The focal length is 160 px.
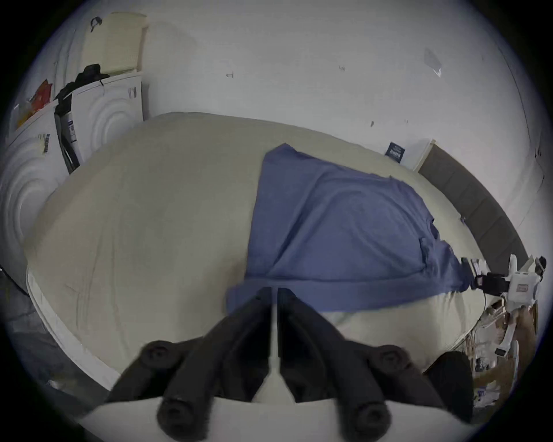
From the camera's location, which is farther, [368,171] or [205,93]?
[205,93]

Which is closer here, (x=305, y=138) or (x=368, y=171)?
(x=368, y=171)

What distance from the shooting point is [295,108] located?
0.86 metres

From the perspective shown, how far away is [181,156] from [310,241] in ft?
1.32

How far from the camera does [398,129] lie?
0.87 meters

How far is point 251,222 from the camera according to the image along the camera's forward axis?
0.28m

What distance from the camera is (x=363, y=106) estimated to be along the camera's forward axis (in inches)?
31.41

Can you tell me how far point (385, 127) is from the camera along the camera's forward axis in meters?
0.88

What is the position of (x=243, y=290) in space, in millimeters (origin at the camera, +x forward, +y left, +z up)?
(196, 43, -89)

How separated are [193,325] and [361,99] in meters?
1.28

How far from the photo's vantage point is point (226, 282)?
20.2 cm

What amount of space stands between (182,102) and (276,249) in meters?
1.18

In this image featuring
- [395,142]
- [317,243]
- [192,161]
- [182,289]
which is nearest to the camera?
[182,289]

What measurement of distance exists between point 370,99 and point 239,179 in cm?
106.8

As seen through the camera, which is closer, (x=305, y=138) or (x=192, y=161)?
(x=192, y=161)

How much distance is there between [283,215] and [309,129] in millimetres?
894

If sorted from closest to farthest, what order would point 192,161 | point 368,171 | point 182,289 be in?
point 182,289 < point 192,161 < point 368,171

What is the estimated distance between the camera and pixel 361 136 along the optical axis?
37.57 inches

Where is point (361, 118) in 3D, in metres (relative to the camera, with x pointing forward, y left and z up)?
(0.860, -0.571, 0.696)

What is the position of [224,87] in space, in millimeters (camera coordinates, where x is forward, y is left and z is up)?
(744, 323, 827)

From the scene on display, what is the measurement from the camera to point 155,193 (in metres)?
0.27

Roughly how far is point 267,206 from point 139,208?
254 mm

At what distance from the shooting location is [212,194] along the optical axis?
0.30 m
